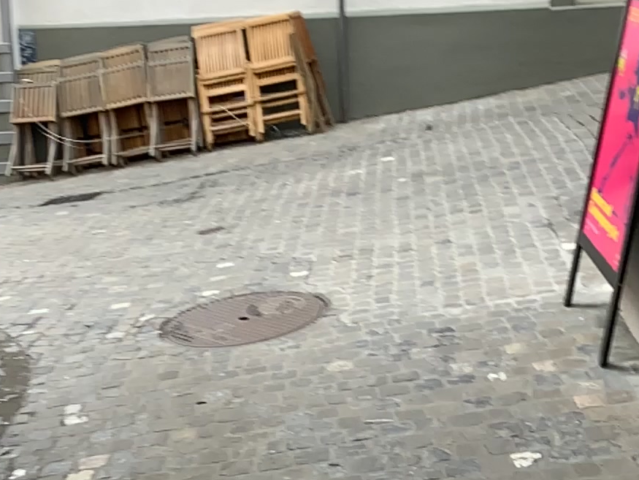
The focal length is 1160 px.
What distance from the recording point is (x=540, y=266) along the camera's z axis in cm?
483

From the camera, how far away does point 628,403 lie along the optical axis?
3.50m

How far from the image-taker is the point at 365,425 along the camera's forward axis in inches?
142

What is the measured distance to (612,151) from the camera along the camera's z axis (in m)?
3.89

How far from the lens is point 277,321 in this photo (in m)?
4.63

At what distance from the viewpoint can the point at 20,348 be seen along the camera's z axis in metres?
4.80

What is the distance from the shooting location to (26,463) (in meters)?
3.66

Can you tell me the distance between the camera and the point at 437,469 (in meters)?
3.28

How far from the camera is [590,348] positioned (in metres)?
3.95
